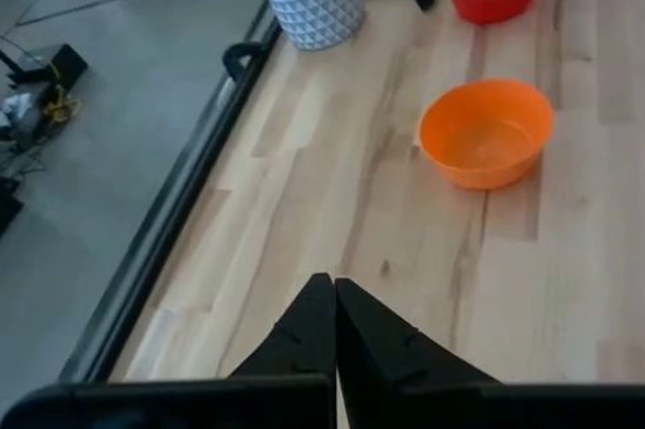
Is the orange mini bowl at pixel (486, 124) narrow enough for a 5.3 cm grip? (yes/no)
No
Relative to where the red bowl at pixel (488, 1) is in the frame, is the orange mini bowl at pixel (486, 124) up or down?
Down
